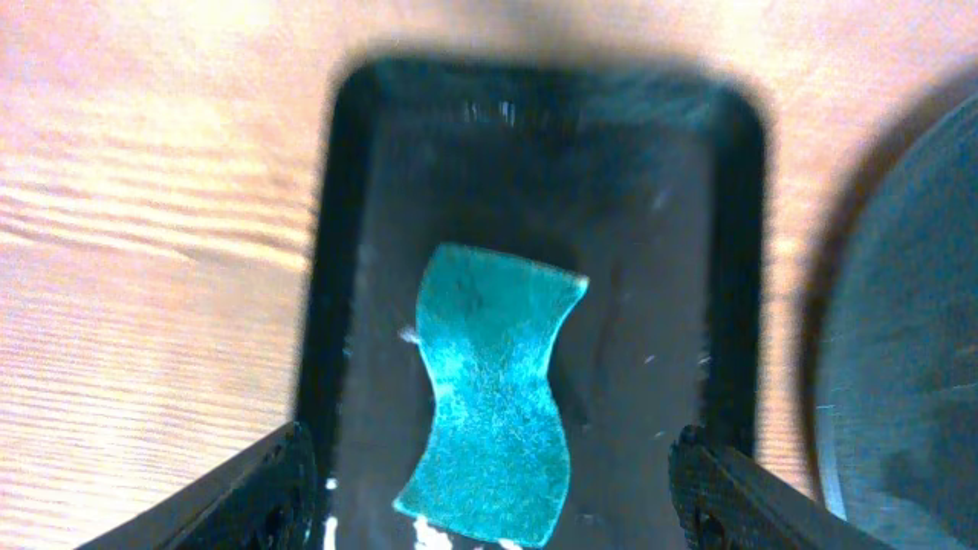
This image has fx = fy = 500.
Tell me the horizontal and vertical moves to align the end effector with the green sponge. Answer: 0.001 metres right and 0.090 metres down
in gripper-cam coordinates, is the rectangular tray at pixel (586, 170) an up move or a down move? Answer: Up
What's the approach distance from the fingertips to the rectangular tray? Answer: 0.172 metres
Work out how far left or right the rectangular tray is from the claw. Answer: 0.047 metres right
